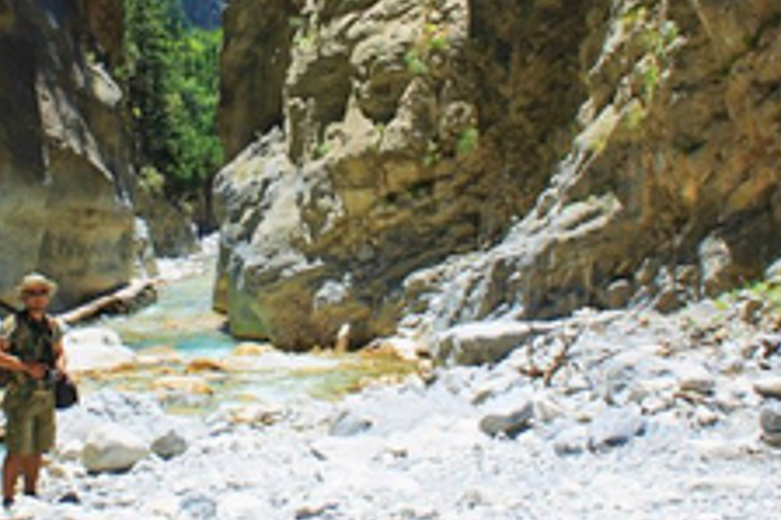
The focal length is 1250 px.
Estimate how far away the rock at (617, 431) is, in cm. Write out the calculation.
Opposite edges: (589, 432), (646, 420)
True size ≈ 31.9 cm
Size in the image = √((646 - 589)² + (432 - 420)²) = 58 px
Distance from the camera = focal length × true size / size in the image = 1250 × 31.9 / 58 = 687.5 cm
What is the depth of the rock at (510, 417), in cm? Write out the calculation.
Opposite edges: (481, 414), (535, 414)
True size ≈ 33.0 cm
Size in the image = 535 - 481 = 54 px
Distance from the camera = focal length × true size / size in the image = 1250 × 33.0 / 54 = 763.9 cm
